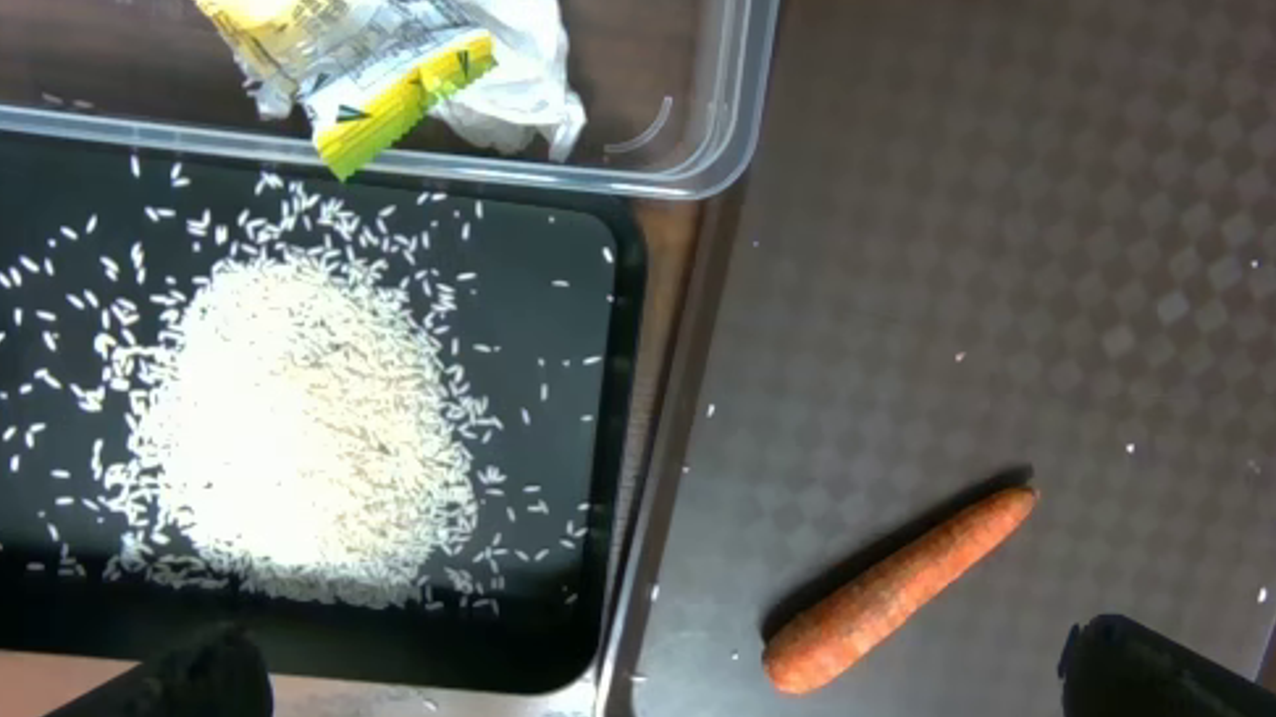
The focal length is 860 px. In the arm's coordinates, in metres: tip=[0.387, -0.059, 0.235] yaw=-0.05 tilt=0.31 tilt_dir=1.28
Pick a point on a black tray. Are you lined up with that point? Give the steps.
Black tray: at (1088, 269)
Going straight down, the gripper lands at: (609, 355)
Offset right in the image ~ 0.190 m
Offset up in the image ~ 0.035 m
Image right, in the arm's axes = (cos(yaw), sin(yaw)) = (cos(-0.05), sin(-0.05)) = (0.999, -0.050)
Image up, in the arm's axes = (-sin(yaw), cos(yaw)) = (0.050, 0.999)
Move = offset right * image right + offset up * image up = 0.190 * (0.999, -0.050) + 0.035 * (0.050, 0.999) = (0.192, 0.025) m
Target = tip + move = (0.387, -0.059) + (0.192, 0.025) = (0.579, -0.034) m
Distance to move = sqrt(0.192**2 + 0.025**2) = 0.194 m
Lined up (within 0.02 m)? 0.194 >= 0.02, so no
